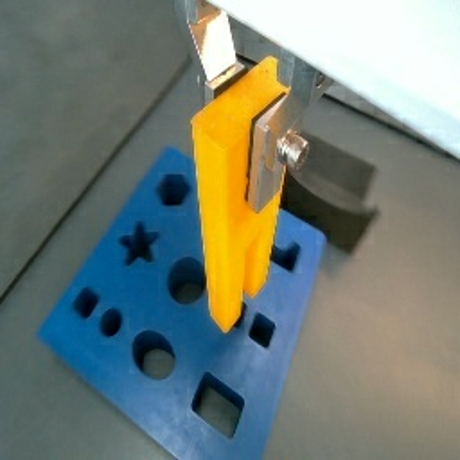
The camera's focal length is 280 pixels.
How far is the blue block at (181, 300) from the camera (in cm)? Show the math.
Actual span ≈ 22.7 cm
Endpoints: (97, 244), (287, 371)
Apparent span = √((287 − 97)² + (371 − 244)²) = 229 px
Depth = focal length × actual span ÷ apparent span = 280 × 22.7 ÷ 229 = 27.8 cm
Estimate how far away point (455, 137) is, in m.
0.062
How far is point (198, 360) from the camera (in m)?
0.270
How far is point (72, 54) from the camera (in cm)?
36.7
